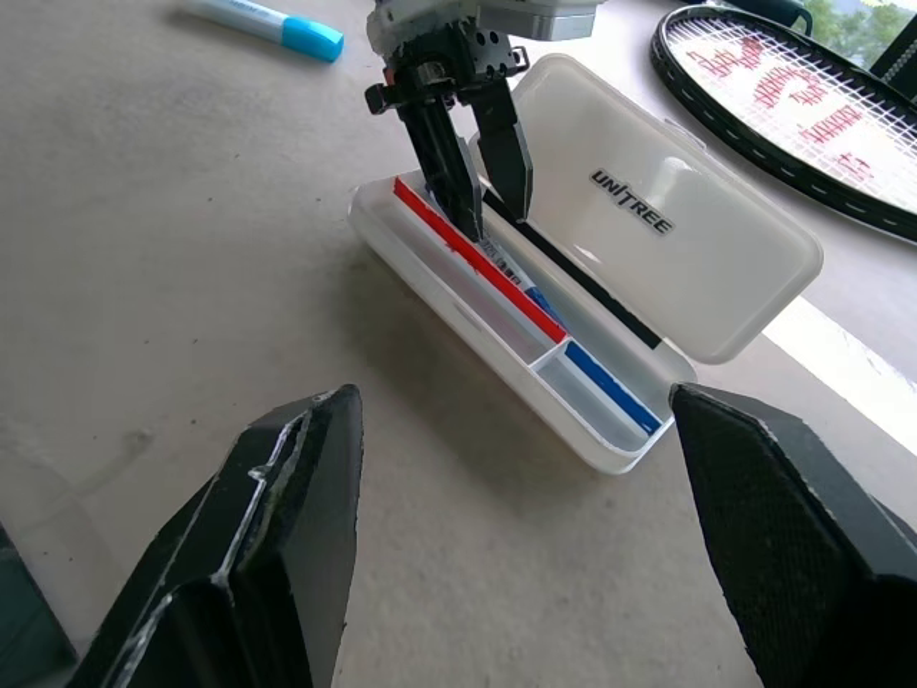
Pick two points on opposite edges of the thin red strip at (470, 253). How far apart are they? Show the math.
Real size: about 12.2 cm
Opposite edges: (394, 182), (561, 339)
Size in the image = sqrt((561 - 394)^2 + (339 - 182)^2) = 229 px
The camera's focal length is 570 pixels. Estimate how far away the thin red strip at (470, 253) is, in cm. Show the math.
Distance from the camera = focal length * real size / size in the image = 570 * 12.2 / 229 = 30.4 cm
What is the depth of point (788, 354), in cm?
32.0
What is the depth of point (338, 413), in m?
0.083
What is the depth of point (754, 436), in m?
0.074
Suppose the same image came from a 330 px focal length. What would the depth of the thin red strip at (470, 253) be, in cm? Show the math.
Distance from the camera = focal length * real size / size in the image = 330 * 12.2 / 229 = 17.6 cm
